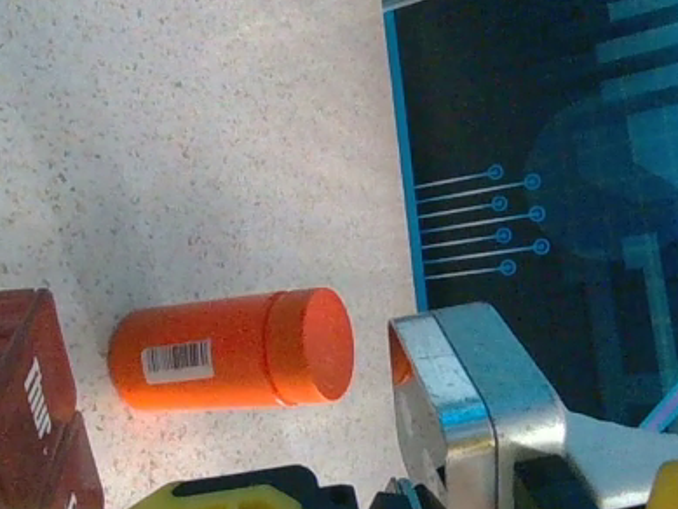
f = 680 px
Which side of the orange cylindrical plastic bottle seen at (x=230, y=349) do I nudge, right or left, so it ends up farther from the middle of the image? Right
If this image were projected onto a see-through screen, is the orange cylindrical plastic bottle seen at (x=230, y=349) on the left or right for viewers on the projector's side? Left
